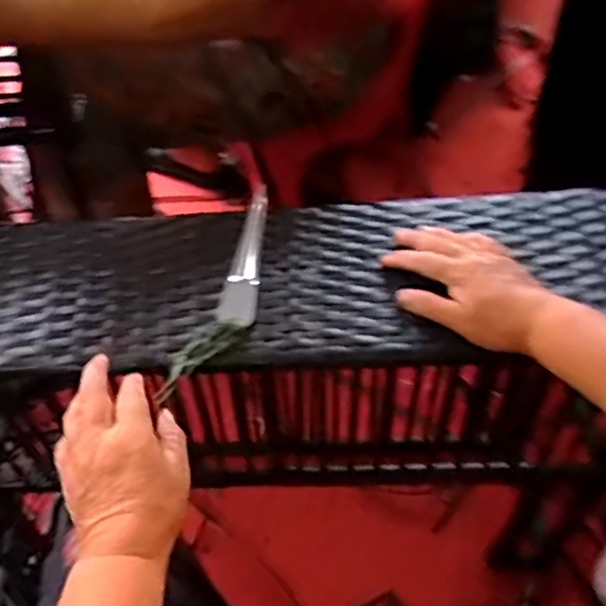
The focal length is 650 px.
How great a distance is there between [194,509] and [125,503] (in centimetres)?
56.8

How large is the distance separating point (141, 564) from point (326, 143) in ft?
2.395

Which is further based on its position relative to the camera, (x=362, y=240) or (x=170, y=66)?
(x=170, y=66)

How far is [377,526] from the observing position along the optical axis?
3.149 ft

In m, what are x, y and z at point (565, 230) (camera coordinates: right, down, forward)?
(0.237, -0.066, 0.608)

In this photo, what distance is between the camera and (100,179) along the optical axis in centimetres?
99.9

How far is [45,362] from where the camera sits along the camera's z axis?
21.40 inches

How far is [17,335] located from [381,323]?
0.318 metres

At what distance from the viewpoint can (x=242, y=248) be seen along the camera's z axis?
0.595m

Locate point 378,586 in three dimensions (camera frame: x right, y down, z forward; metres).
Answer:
(0.106, 0.404, 0.965)

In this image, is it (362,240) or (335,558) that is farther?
(335,558)

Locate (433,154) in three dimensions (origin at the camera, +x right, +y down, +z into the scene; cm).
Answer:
(27.7, -31.8, 139.6)

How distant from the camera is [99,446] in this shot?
1.348 ft

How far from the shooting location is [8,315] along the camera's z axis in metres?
0.571

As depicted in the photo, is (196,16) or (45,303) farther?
(196,16)

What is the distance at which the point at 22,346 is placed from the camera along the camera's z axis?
0.551 metres

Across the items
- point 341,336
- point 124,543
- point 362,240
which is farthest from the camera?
point 362,240

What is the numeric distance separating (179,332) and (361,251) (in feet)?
0.599

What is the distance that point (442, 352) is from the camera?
1.757 feet

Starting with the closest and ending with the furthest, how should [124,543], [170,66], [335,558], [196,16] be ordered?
[124,543]
[196,16]
[170,66]
[335,558]

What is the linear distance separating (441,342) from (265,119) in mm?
517

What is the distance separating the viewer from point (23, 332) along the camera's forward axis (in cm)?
56.0
